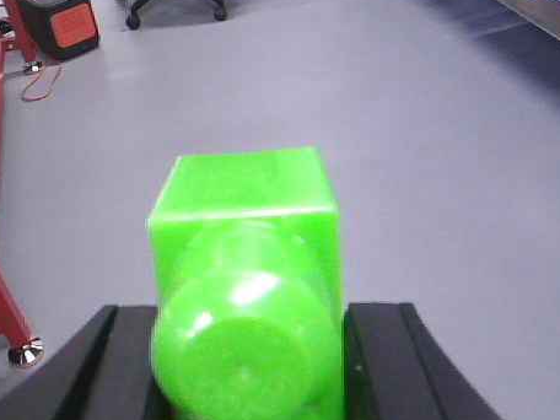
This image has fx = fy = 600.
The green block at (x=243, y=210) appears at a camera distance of 10 centimeters.
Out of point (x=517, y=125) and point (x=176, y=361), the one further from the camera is point (x=517, y=125).
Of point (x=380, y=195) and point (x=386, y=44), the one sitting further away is point (x=386, y=44).
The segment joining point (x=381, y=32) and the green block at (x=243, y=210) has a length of 242 centimeters.
